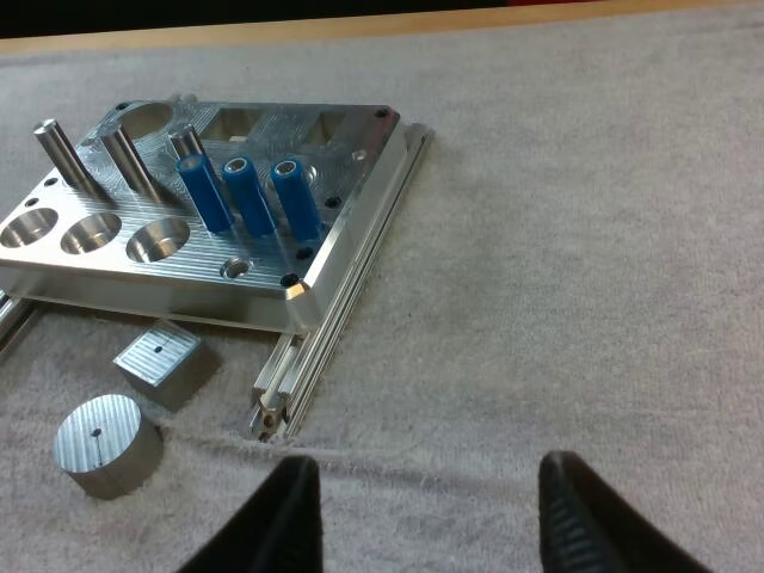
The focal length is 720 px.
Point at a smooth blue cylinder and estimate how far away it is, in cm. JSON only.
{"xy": [240, 173], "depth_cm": 40.7}
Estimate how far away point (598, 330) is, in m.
0.413
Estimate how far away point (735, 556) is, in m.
0.315
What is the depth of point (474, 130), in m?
0.571
